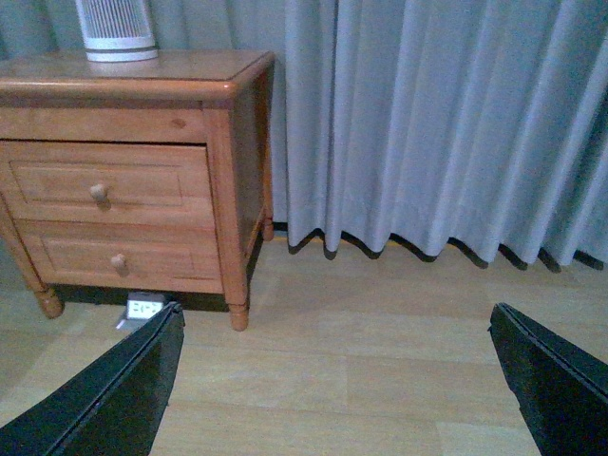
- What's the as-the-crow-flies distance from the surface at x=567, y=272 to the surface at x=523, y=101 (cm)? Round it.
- 51 centimeters
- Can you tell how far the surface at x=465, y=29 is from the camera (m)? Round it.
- 0.73 meters
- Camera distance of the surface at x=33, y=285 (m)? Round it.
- 0.73 meters
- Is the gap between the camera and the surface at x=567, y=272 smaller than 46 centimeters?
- no
